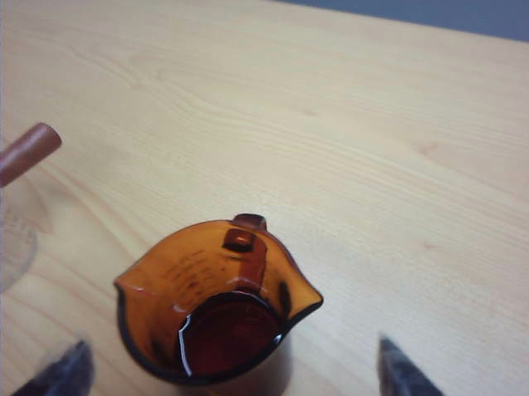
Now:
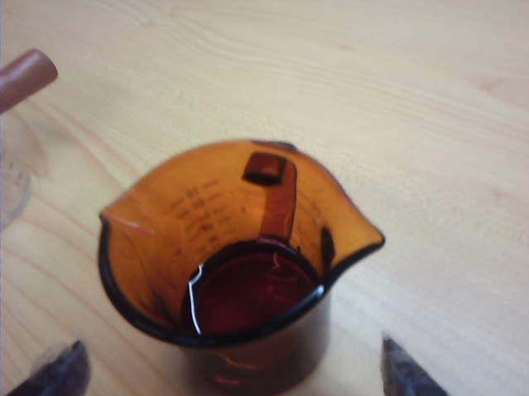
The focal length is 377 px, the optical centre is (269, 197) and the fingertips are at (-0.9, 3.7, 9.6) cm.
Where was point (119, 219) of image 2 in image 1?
[129, 286]
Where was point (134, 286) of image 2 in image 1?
[142, 338]
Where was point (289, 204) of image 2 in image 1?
[258, 266]
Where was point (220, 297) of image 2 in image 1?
[204, 340]
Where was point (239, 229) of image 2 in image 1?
[220, 284]
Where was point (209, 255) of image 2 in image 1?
[195, 306]
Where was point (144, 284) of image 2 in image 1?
[147, 335]
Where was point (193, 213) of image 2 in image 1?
[184, 275]
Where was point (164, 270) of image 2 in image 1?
[161, 322]
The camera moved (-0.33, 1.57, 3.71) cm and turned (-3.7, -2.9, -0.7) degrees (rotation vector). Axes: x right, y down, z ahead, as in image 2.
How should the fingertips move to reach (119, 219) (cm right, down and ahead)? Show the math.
In image 1: (129, 286)
Lens distortion: small
Without the rotation = (129, 286) rotated by (3.7, 2.9, 0.7) degrees = (151, 258)
Parallax in y = 258 - 219 = 39 px
Pixels from centre = 258 - 197 = 61 px
Depth = (focal length * move down - pixels from centre * move ahead) / parallax = (377 * 1.57 - 61 * 3.71) / 39 = (591.89 - 226.31) / 39 = 365.58 / 39 = 9.4 cm
Right of the camera = (x - centre x) * depth / focal length = (119 - 269) * 9.4 / 377 = -3.7 cm
Down from the camera = (y - centre y) * depth / focal length = (219 - 197) * 9.4 / 377 = 0.5 cm
From the fingertips = (right, down, depth) - fingertips = (-3.7, 0.5, 9.4) - (-0.9, 3.7, 9.6) = (-2.8, -3.2, -0.2) cm
If I closed now, would that point be between the fingertips? no
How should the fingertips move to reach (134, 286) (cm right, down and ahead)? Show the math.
In image 1: (142, 338)
Lens distortion: small
Without the rotation = (142, 338) rotated by (3.7, 2.9, 0.7) degrees = (164, 308)
Parallax in x = 164 - 134 = 30 px
Pixels from centre = 164 - 269 = -105 px
Depth = (focal length * move right - pixels from centre * move ahead) / parallax = (377 * (-0.33) - (-105) * 3.71) / 30 = (-124.41 - (-389.55)) / 30 = 265.14 / 30 = 8.8 cm
Right of the camera = (x - centre x) * depth / focal length = (134 - 269) * 8.8 / 377 = -3.2 cm
Down from the camera = (y - centre y) * depth / focal length = (286 - 197) * 8.8 / 377 = 2.1 cm
From the fingertips = (right, down, depth) - fingertips = (-3.2, 2.1, 8.8) - (-0.9, 3.7, 9.6) = (-2.3, -1.6, -0.8) cm
If I closed now, would that point be between the fingertips? maybe
